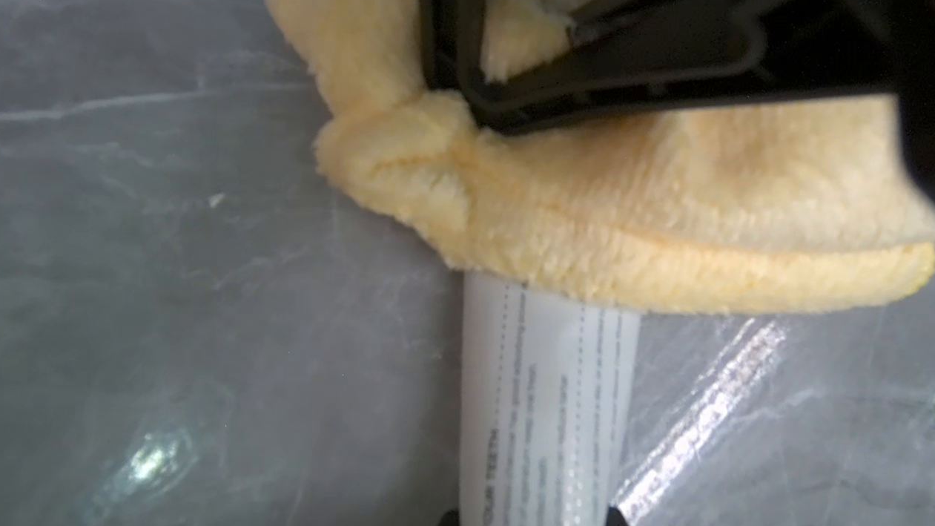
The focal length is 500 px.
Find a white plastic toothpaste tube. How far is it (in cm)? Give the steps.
Pixel: (546, 366)
Opposite edges: (459, 488), (610, 494)
Span in pixels = sqrt((610 - 459)^2 + (494 - 488)^2) = 151 px
Actual span ≈ 2.6 cm
Distance from the camera = focal length * actual span / span in pixels = 500 * 2.6 / 151 = 8.6 cm
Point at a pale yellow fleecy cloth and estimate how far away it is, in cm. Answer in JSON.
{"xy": [759, 209], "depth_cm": 8.4}
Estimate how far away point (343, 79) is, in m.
0.09
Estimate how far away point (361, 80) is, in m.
0.09
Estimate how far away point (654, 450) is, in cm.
10.9
